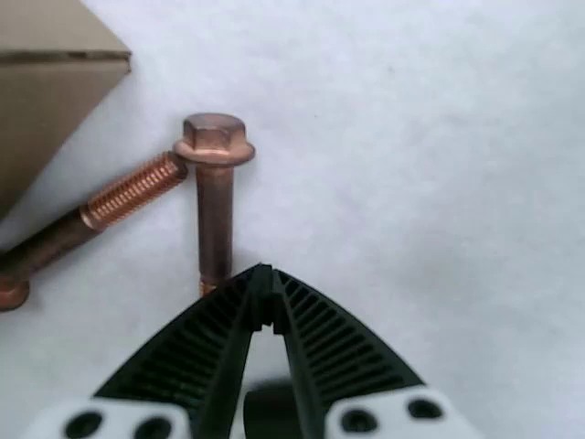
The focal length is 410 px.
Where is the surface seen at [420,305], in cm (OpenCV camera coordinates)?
(4.4, 2.9, 14.1)

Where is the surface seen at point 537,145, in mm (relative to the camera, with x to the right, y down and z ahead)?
(72, -21, 121)

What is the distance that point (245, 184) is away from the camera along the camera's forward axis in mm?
129

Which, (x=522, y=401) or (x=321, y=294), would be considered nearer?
(x=321, y=294)

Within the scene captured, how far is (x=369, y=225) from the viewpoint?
0.132 m

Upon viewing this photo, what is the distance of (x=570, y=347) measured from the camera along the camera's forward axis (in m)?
0.144

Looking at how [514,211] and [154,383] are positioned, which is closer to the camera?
[154,383]

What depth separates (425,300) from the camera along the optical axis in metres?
0.140

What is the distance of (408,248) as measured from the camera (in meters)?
0.134

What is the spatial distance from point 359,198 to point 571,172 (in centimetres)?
6.3

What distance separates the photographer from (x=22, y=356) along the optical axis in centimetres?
15.5

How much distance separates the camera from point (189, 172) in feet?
0.421

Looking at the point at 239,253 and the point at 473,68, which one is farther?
the point at 239,253

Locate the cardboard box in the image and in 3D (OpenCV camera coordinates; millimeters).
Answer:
(45, 91), at (-50, -26, 83)

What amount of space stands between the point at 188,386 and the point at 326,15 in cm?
9.8

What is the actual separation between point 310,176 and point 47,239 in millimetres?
82

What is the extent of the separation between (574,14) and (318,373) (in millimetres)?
114

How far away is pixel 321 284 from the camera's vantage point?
0.140 meters
